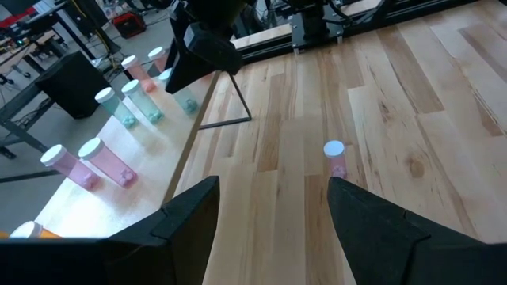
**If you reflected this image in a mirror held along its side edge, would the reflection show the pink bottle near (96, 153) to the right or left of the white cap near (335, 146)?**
right

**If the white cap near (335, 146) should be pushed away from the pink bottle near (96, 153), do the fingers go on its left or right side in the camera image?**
left

